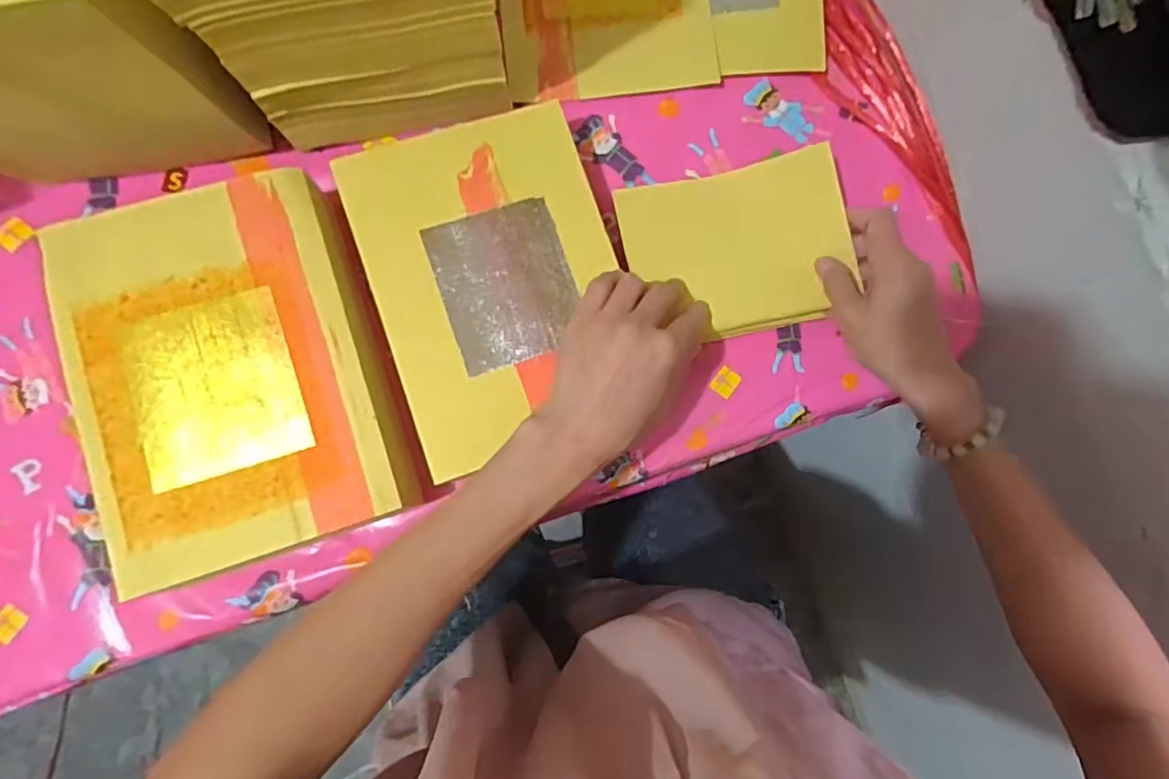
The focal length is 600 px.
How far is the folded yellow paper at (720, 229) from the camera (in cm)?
42.7
